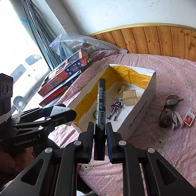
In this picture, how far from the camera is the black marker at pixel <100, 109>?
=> The black marker at pixel <100, 109> appears at a camera distance of 5.2 inches.
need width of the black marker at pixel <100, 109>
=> Width-wise, the black marker at pixel <100, 109> comes in at 0.5 inches.
